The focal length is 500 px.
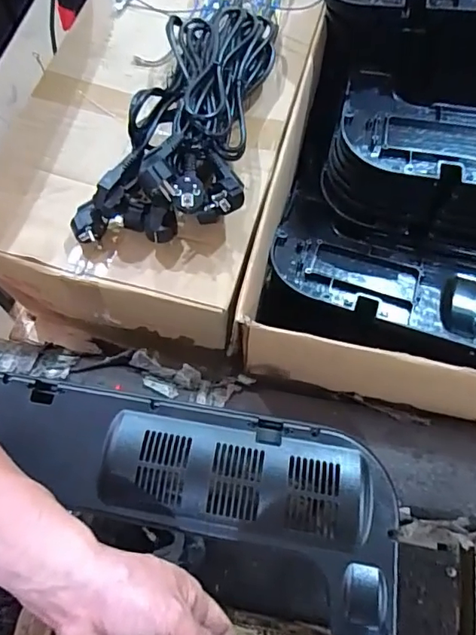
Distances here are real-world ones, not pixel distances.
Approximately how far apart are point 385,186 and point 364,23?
0.208 m

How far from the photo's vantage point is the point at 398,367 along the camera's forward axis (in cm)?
49.9

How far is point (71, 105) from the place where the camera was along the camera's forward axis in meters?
0.634

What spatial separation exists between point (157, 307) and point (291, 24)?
43.6 cm

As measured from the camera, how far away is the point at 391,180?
22.37 inches

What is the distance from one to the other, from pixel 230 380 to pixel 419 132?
1.198 ft

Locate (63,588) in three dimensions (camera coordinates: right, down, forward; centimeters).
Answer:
(-12.6, 19.3, 37.5)

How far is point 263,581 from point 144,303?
0.389m

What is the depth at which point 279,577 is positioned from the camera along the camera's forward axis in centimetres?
67.2

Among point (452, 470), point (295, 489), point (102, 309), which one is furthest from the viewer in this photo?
point (102, 309)

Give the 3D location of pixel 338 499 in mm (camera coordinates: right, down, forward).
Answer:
(90, 163, 482)

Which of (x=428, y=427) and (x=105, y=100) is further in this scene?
(x=105, y=100)

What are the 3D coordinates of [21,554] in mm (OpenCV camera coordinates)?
(-158, 170, 375)

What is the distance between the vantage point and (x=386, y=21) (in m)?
0.578

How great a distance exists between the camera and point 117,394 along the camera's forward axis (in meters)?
0.526

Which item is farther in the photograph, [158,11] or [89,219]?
[158,11]

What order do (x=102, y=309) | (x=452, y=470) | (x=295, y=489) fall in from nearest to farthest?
1. (x=295, y=489)
2. (x=452, y=470)
3. (x=102, y=309)

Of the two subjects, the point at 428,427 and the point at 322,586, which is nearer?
the point at 428,427

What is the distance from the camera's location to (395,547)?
0.473 m

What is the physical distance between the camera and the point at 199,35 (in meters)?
0.645

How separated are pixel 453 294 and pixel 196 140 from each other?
0.334 metres

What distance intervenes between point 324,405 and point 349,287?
0.448ft

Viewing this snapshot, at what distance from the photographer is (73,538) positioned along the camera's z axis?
1.285 ft
